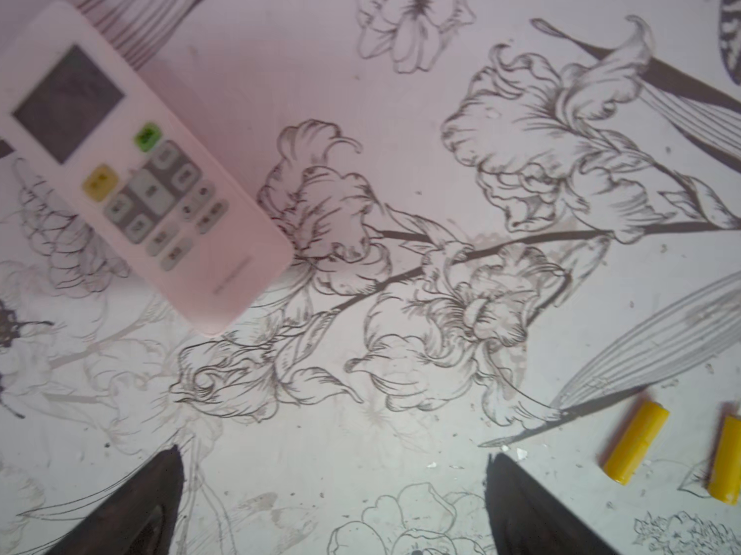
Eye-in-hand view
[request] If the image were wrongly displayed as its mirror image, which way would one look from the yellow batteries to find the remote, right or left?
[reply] right
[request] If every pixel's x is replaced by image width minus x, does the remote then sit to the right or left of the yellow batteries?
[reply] right
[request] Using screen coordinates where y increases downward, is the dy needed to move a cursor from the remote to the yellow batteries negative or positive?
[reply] positive
